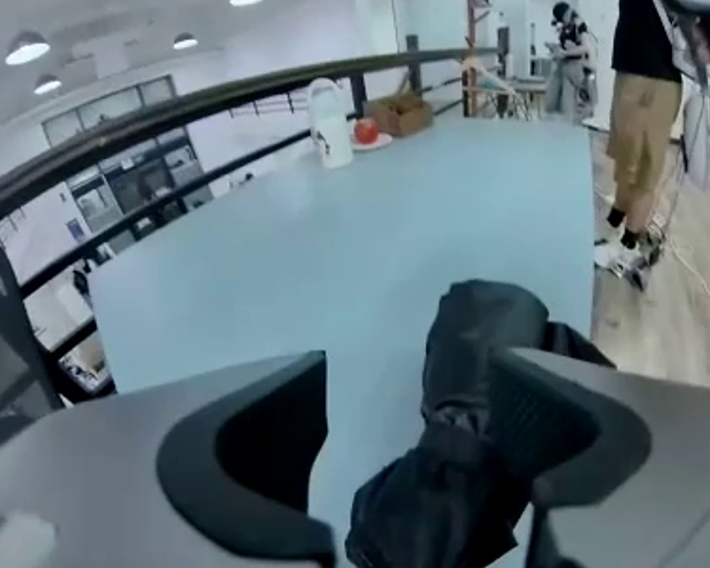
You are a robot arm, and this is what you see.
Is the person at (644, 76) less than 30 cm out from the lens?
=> nope
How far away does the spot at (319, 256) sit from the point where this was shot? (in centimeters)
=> 44.5 cm
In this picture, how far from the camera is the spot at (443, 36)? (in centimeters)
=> 353.1 cm
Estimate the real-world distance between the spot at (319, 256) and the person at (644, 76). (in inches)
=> 56.0 in
